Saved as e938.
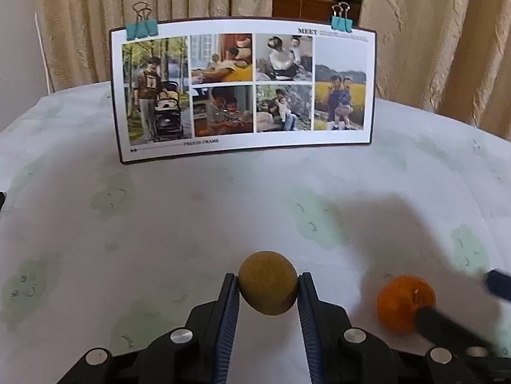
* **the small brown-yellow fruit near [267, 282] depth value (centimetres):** 11
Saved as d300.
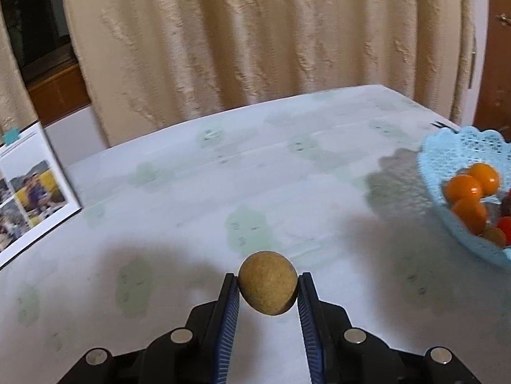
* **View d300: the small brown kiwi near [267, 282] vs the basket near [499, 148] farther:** basket
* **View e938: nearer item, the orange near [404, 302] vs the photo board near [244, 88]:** orange
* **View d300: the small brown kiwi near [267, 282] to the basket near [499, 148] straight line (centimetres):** 34
